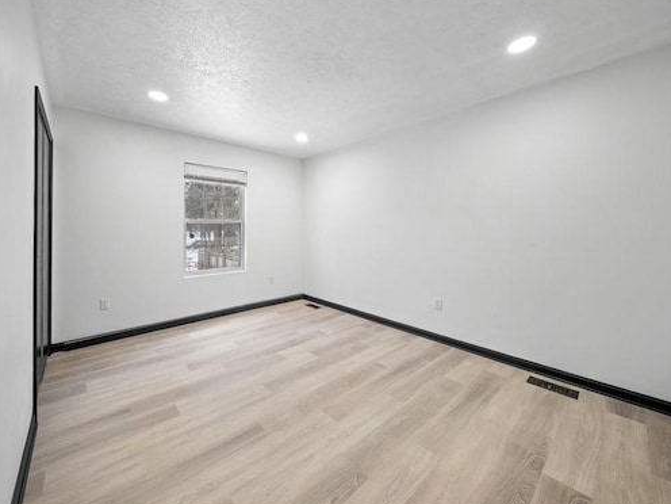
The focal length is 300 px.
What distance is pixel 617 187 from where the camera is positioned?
6.96ft

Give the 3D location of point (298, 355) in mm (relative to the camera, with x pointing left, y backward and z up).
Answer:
(358, -2882, -999)

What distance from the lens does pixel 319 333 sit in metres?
3.46

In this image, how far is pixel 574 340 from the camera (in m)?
2.36

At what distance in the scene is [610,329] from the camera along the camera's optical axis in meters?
2.19

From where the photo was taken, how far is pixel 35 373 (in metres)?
1.88

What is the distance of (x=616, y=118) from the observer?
6.95 ft

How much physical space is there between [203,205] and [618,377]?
4.57 meters

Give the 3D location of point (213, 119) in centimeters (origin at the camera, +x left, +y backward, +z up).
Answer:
(135, -327, 146)

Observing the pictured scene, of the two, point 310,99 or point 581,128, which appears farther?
point 310,99

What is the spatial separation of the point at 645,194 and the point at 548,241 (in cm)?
65

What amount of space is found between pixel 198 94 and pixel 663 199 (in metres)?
3.69

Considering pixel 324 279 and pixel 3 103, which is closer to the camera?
pixel 3 103

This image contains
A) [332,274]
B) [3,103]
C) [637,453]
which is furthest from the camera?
[332,274]

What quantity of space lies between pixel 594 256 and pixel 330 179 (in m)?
3.29

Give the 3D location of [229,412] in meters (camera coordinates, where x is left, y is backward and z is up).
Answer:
(0.71, -2.01, -1.07)

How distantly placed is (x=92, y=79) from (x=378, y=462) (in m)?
3.49

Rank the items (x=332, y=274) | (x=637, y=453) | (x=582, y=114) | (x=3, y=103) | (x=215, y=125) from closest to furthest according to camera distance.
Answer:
(x=3, y=103), (x=637, y=453), (x=582, y=114), (x=215, y=125), (x=332, y=274)

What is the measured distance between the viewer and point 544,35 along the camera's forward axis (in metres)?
1.88

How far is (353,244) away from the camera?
422cm

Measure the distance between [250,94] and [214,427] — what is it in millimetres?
2650

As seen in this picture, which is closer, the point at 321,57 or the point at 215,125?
the point at 321,57

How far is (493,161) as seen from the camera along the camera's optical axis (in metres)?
2.78
